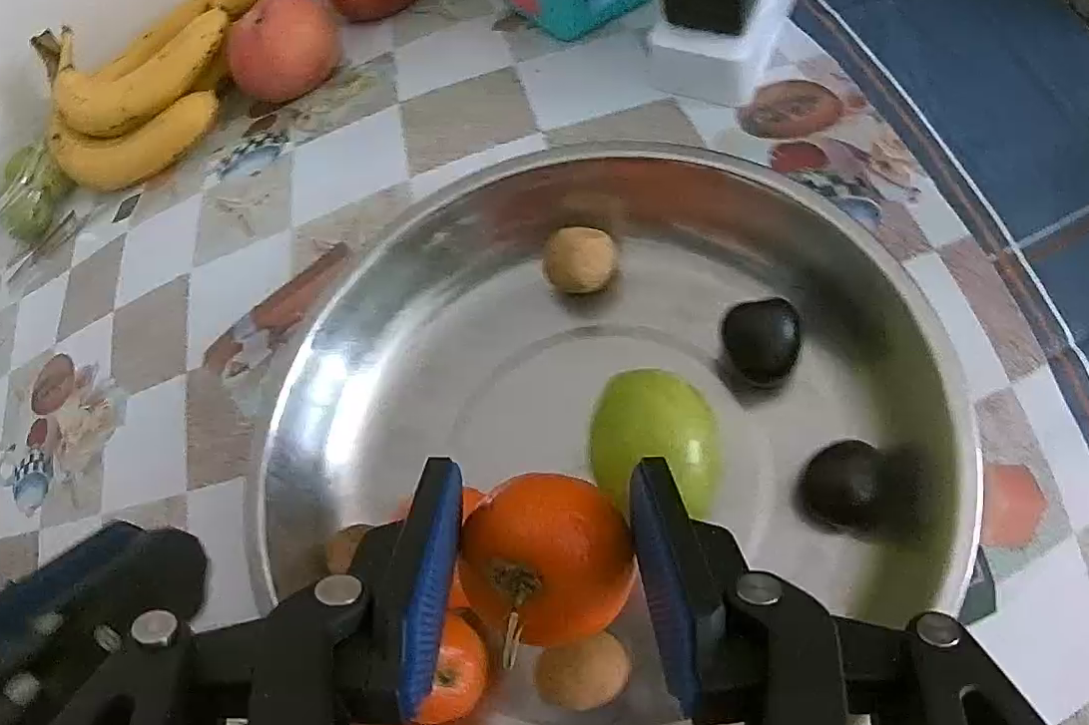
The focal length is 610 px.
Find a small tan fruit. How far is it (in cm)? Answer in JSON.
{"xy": [581, 259], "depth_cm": 21.7}
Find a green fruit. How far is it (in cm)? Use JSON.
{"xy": [653, 435], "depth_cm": 16.5}
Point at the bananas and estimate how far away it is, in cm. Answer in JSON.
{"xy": [137, 103], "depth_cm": 31.9}
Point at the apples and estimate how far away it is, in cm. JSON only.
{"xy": [283, 44], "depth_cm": 30.8}
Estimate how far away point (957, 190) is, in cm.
21.1
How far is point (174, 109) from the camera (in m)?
0.333
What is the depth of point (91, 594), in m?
0.095
